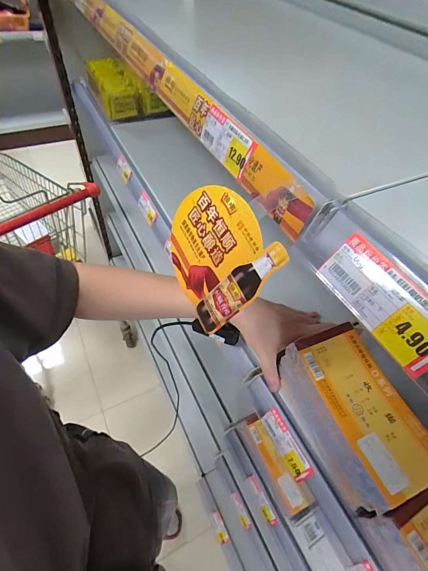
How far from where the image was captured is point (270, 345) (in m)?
0.422

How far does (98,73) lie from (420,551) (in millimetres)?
1166

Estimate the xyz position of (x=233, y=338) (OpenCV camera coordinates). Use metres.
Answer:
(0.029, 0.078, 0.457)

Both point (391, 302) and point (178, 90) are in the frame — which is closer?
point (391, 302)

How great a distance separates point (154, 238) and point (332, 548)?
107.9 cm

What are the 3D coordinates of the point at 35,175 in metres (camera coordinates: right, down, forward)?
(-0.671, -0.415, 1.177)

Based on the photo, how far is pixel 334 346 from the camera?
36.5 cm

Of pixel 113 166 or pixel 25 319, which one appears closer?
pixel 25 319

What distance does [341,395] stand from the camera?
339 millimetres

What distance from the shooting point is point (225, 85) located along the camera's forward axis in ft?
2.595

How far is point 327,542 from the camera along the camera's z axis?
0.532 m

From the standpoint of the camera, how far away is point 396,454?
0.307 metres

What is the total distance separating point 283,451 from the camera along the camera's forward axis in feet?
1.365

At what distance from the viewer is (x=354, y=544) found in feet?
1.148

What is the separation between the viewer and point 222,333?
17.78 inches

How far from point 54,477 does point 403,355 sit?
0.302 m

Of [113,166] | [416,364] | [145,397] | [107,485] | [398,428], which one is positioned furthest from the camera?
[145,397]

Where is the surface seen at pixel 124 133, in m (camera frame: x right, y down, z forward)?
(-0.261, -0.441, 0.909)

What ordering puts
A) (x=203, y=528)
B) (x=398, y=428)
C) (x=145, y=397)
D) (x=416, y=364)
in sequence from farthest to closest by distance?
1. (x=145, y=397)
2. (x=203, y=528)
3. (x=398, y=428)
4. (x=416, y=364)

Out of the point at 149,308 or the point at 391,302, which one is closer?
the point at 391,302

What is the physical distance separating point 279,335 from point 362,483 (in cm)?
17.7

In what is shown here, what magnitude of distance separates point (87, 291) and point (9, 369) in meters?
0.147

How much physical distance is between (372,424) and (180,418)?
0.940m
